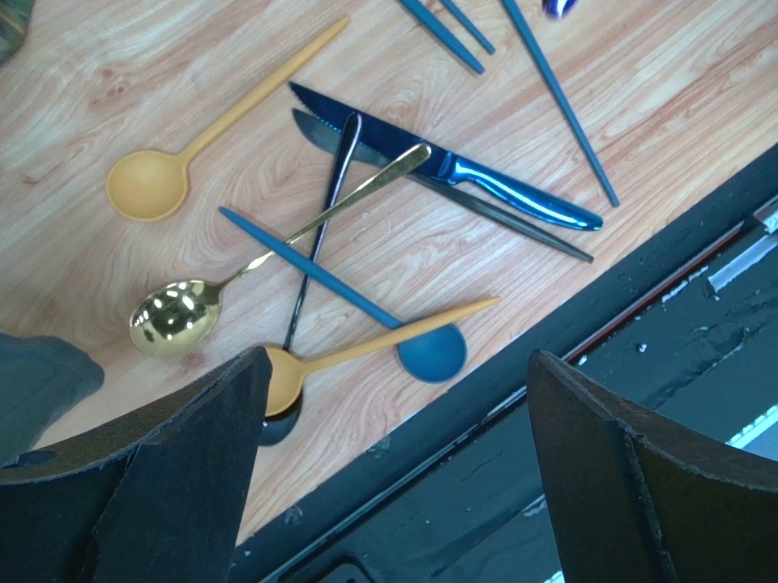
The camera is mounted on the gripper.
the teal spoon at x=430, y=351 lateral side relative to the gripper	right
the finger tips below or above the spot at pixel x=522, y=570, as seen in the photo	above
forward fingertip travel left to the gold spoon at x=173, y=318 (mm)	101
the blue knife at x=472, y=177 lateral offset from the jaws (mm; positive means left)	-44
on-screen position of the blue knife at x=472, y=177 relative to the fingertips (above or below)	above
